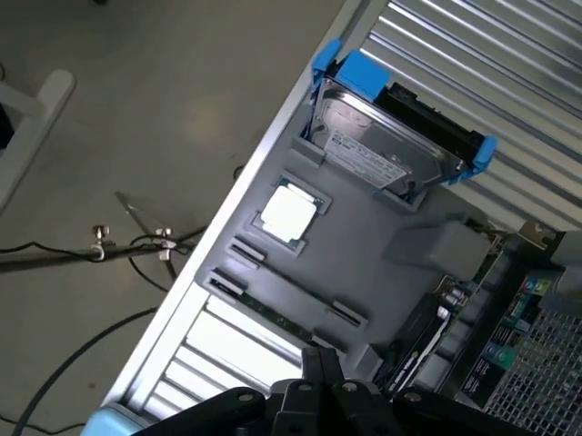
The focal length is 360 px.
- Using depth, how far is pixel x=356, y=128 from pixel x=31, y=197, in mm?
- 1354 millimetres
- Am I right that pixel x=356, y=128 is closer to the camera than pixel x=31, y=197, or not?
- yes
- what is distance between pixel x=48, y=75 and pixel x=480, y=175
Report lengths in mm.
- 1442 millimetres
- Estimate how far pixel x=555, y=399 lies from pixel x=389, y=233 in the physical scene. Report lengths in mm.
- 213 millimetres
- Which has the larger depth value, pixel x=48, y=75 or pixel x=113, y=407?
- pixel x=48, y=75
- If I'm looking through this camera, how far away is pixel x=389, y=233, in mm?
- 347 millimetres
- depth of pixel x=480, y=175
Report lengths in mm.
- 358 millimetres
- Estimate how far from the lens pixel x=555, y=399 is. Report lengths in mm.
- 326 millimetres
